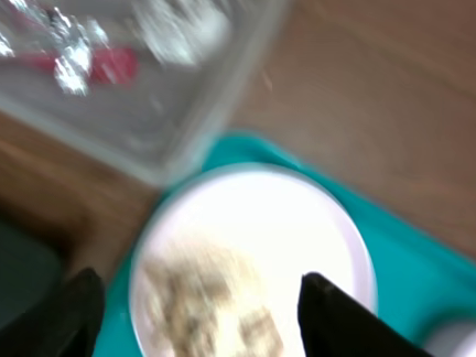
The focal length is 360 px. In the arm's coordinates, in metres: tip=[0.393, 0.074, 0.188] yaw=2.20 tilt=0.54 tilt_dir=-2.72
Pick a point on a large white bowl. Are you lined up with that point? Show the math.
Large white bowl: pixel (253, 209)
Going straight down, the gripper lands at: (172, 220)
Error right in the image ≈ 0.065 m
Error up in the image ≈ 0.008 m
Image right, in the arm's axes = (cos(yaw), sin(yaw)) = (cos(2.20), sin(2.20)) = (-0.589, 0.808)
Image up, in the arm's axes = (-sin(yaw), cos(yaw)) = (-0.808, -0.589)
Move = error right · image right + error up · image up = 0.065 · (-0.589, 0.808) + 0.008 · (-0.808, -0.589) = (-0.045, 0.048) m
Goal = tip + move = (0.393, 0.074) + (-0.045, 0.048) = (0.348, 0.122) m
Length of the move = √((-0.045)² + 0.048²) = 0.066 m
Lined up (within 0.02 m)? 0.066 ≥ 0.02, so no
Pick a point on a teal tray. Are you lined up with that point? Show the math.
Teal tray: pixel (435, 289)
Going straight down, the gripper lands at: (172, 220)
Error right in the image ≈ 0.228 m
Error up in the image ≈ -0.060 m
Image right, in the arm's axes = (cos(yaw), sin(yaw)) = (cos(2.20), sin(2.20)) = (-0.589, 0.808)
Image up, in the arm's axes = (-sin(yaw), cos(yaw)) = (-0.808, -0.589)
Move = error right · image right + error up · image up = 0.228 · (-0.589, 0.808) + (-0.060) · (-0.808, -0.589) = (-0.086, 0.220) m
Goal = tip + move = (0.393, 0.074) + (-0.086, 0.220) = (0.307, 0.294) m
Length of the move = √((-0.086)² + 0.220²) = 0.236 m
Lined up (within 0.02 m)? 0.236 ≥ 0.02, so no
